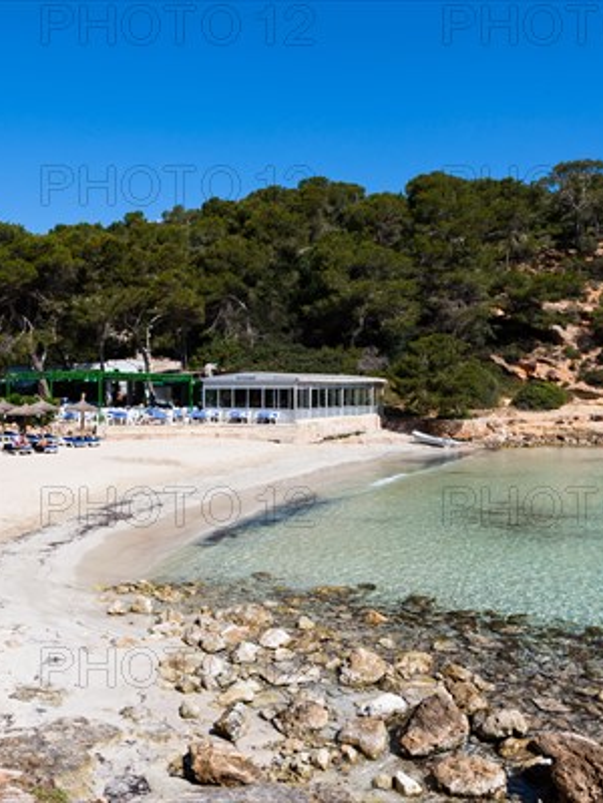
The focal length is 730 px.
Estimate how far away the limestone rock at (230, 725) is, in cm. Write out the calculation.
Opposite edges: (245, 704), (220, 737)
Actual size ≈ 33.1 cm
Size in the image = √((245 − 220)² + (737 − 704)²) = 41 px
Depth = focal length × actual size / size in the image = 730 × 33.1 / 41 = 589.3 cm
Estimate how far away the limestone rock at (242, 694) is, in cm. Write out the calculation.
Opposite edges: (219, 695), (260, 688)
Actual size ≈ 36.9 cm
Size in the image = √((260 − 219)² + (695 − 688)²) = 42 px
Depth = focal length × actual size / size in the image = 730 × 36.9 / 42 = 641.4 cm
